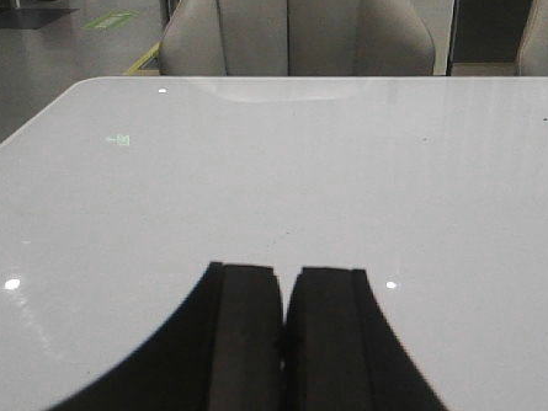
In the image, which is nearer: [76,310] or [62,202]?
[76,310]

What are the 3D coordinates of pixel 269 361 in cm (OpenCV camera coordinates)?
(-0.1, 2.2, 8.8)

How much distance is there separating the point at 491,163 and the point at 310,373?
0.563 m

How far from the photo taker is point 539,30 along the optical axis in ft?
3.120

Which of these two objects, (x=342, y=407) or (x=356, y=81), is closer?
(x=342, y=407)

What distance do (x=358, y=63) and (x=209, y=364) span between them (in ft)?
3.497

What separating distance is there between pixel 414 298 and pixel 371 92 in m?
0.460

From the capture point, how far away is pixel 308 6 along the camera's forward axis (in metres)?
1.110

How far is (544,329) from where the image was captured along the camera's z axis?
377mm

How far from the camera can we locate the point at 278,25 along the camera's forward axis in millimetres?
1123

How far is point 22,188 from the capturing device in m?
0.570

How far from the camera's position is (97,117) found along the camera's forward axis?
741 millimetres

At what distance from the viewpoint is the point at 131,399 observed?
76mm

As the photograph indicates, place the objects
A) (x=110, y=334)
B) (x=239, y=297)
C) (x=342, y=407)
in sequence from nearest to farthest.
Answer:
(x=342, y=407)
(x=239, y=297)
(x=110, y=334)

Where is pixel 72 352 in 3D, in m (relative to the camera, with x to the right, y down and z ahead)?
(-0.121, 0.088, 0.372)

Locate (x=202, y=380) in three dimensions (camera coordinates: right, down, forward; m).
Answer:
(-0.009, 0.023, 0.081)

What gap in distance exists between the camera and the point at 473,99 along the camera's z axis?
0.778 meters

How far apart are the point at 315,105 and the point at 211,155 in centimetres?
19.8

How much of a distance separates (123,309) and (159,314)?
0.025 m

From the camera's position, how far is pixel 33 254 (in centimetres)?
47.1

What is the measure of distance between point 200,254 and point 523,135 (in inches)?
15.94

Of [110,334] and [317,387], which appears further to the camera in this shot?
[110,334]

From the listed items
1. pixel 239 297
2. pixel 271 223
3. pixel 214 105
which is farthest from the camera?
pixel 214 105
